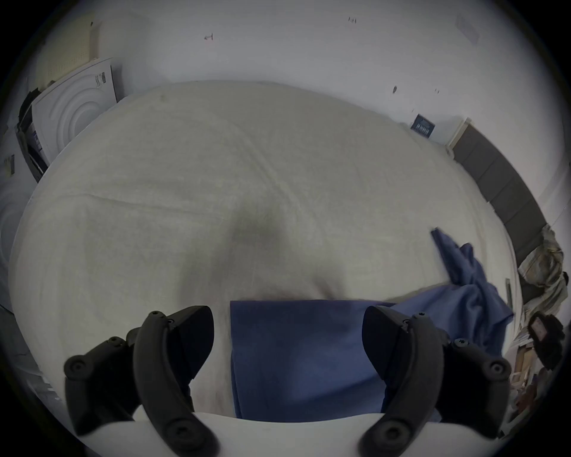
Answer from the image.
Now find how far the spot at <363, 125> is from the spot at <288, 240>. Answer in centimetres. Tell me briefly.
Going straight from the spot at <288, 240> to the spot at <363, 125> covers 48.7 cm.
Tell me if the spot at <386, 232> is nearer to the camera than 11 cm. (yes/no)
No
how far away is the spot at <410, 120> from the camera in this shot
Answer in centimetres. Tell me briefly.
The distance between the lens and the spot at <410, 120> is 70.3 cm.
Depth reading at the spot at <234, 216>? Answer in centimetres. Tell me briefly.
The camera is separated from the spot at <234, 216> by 16.7 cm.
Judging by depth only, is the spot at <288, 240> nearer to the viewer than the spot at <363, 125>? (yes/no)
Yes
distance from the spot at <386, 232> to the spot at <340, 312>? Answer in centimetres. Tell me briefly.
Going straight from the spot at <386, 232> to the spot at <340, 312> covers 12.5 cm.
